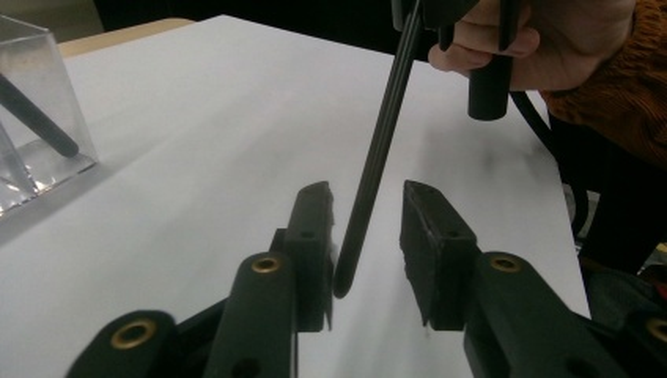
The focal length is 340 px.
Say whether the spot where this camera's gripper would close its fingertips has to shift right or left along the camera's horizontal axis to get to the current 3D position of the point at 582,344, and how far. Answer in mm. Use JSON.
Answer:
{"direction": "right", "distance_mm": 28}

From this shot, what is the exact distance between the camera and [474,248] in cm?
7.5

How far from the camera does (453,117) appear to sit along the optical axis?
1.188 feet

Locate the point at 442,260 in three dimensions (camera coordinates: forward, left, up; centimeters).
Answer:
(7.6, -2.4, -1.6)

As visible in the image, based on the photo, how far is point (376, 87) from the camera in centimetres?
40.0

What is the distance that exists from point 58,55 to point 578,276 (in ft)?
1.07

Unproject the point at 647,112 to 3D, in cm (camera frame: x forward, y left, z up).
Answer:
(25.0, -23.0, 5.7)

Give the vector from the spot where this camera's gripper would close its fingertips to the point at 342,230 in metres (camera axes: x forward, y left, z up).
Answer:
(0.100, 0.005, -0.018)

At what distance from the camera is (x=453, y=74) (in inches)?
18.28

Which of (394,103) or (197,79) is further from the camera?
(197,79)

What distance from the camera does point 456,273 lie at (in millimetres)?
76

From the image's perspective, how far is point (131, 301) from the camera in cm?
16.0

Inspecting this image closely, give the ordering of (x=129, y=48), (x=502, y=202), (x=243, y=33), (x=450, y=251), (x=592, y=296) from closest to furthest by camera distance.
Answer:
(x=450, y=251) < (x=502, y=202) < (x=592, y=296) < (x=129, y=48) < (x=243, y=33)

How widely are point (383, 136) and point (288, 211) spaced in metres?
0.13

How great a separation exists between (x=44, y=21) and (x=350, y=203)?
5.367 ft

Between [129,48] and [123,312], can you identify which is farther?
[129,48]

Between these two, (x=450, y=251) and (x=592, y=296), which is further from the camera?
(x=592, y=296)

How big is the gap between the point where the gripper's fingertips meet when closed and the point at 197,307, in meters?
0.10

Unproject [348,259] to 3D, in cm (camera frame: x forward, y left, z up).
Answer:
(8.3, -0.3, -1.7)

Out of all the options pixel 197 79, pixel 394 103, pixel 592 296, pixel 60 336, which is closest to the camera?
pixel 394 103

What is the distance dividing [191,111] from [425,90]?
26.3 cm

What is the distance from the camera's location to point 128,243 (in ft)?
0.61

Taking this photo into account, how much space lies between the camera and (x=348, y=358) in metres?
0.15

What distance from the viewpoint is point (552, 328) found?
54 millimetres

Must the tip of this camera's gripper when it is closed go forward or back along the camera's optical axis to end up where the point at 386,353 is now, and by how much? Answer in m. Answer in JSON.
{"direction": "forward", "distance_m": 0.043}

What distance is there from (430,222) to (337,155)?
0.659ft

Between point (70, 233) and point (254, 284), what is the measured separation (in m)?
0.18
